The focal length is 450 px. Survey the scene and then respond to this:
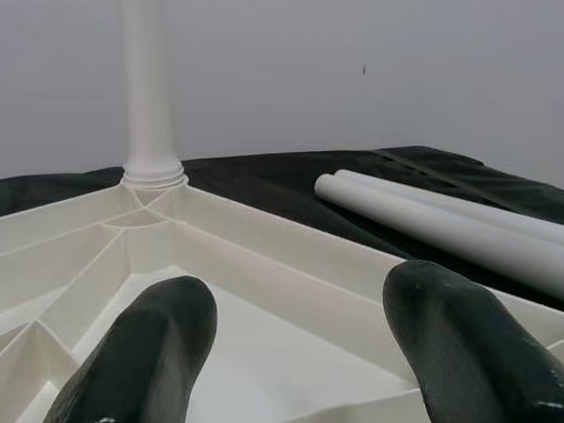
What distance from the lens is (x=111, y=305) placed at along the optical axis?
0.23 m

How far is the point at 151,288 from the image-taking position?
9.3 centimetres

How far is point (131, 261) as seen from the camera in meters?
0.26

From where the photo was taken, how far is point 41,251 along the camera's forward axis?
232mm

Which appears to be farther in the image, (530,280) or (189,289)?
(530,280)

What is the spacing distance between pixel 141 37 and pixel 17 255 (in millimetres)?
137

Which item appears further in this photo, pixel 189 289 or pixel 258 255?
pixel 258 255

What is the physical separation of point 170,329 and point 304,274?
14.3 cm

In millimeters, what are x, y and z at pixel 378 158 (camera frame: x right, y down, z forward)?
(131, -73, 633)

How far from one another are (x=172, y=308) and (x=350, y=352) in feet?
0.45

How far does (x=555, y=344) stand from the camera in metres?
0.17

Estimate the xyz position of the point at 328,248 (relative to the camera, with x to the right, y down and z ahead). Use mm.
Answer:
(22, 18, 217)

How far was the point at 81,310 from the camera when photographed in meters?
0.21

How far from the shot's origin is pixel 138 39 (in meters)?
0.25

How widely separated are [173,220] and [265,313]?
0.281 feet

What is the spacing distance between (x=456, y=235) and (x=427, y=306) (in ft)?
0.78

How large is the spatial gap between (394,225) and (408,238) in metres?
0.01

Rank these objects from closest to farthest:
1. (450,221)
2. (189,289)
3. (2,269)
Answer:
(189,289), (2,269), (450,221)

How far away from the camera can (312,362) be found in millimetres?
195

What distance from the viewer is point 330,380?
0.608 ft

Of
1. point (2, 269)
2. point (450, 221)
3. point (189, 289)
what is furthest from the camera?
point (450, 221)

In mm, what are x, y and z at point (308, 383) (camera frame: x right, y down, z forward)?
(10, 70, 182)
